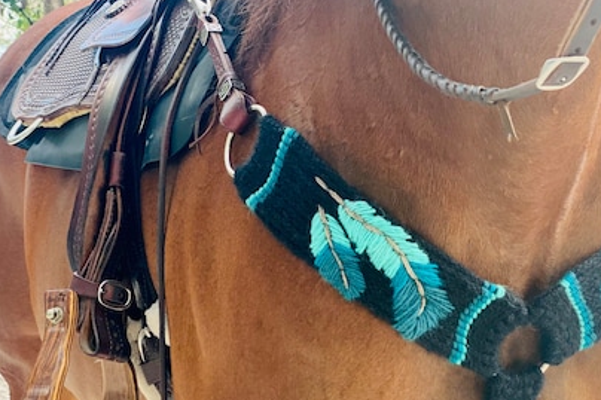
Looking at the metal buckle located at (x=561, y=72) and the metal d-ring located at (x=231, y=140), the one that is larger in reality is the metal d-ring.
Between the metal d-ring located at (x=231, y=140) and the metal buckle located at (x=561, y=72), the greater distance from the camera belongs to the metal d-ring.
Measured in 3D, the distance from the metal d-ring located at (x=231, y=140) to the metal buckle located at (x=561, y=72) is 0.4 meters.
